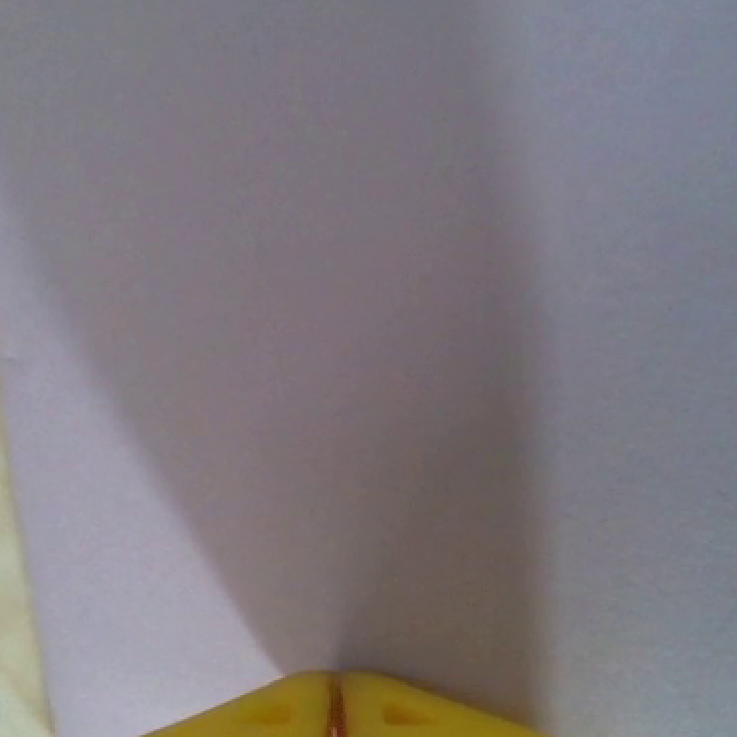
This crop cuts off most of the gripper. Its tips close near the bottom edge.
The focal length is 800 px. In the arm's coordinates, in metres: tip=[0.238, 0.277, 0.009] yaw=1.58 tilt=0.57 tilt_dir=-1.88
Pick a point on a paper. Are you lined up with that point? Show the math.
Paper: at (441, 281)
Going straight down, the gripper lands at: (344, 711)
Offset right in the image ≈ 0.011 m
Offset up in the image ≈ 0.051 m
Image right, in the arm's axes = (cos(yaw), sin(yaw)) = (cos(1.58), sin(1.58)) = (-0.009, 1.000)
Image up, in the arm's axes = (-sin(yaw), cos(yaw)) = (-1.000, -0.009)
Move = offset right * image right + offset up * image up = 0.011 * (-0.009, 1.000) + 0.051 * (-1.000, -0.009) = (-0.051, 0.011) m
Target = tip + move = (0.238, 0.277) + (-0.051, 0.011) = (0.187, 0.288) m
Distance to move = sqrt((-0.051)^2 + 0.011^2) = 0.052 m
Lined up (within 0.02 m)? 0.052 >= 0.02, so no
